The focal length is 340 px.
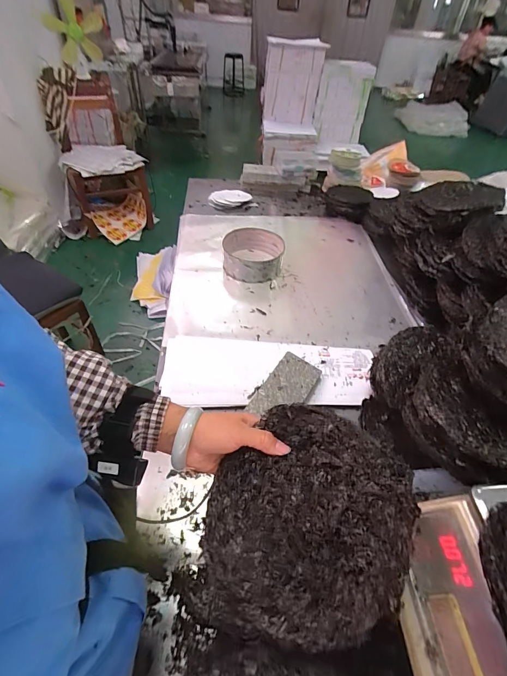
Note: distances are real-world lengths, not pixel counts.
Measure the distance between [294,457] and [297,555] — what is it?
0.090 m

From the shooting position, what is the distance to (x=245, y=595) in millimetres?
303

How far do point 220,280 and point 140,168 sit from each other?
1.467 m

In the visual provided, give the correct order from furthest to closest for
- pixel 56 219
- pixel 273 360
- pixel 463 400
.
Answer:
pixel 56 219, pixel 273 360, pixel 463 400

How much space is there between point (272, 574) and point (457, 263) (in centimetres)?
81.8

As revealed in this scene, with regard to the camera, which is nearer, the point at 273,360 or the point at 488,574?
the point at 488,574

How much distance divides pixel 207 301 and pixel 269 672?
0.960m

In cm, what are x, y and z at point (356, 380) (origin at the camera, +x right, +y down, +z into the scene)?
(25.0, 10.2, 81.5)

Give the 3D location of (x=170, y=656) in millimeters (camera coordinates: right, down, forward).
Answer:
(-121, 465, 493)

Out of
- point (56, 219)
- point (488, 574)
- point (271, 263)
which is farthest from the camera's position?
point (56, 219)

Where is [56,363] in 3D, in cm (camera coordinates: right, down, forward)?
(-13.9, 1.8, 23.9)

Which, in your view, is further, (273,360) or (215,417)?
(273,360)

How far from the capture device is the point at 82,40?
76.93 inches

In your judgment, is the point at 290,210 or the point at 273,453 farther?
the point at 290,210

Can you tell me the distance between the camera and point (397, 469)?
1.150 feet

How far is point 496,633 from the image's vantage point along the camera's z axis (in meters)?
0.350

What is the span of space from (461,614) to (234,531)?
274mm

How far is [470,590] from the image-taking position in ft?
1.234

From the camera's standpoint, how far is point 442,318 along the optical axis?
3.246 ft

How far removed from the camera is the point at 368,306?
1079 mm

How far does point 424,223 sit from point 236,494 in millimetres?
906

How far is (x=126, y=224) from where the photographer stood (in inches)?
91.18

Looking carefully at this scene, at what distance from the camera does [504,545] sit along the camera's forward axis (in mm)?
322
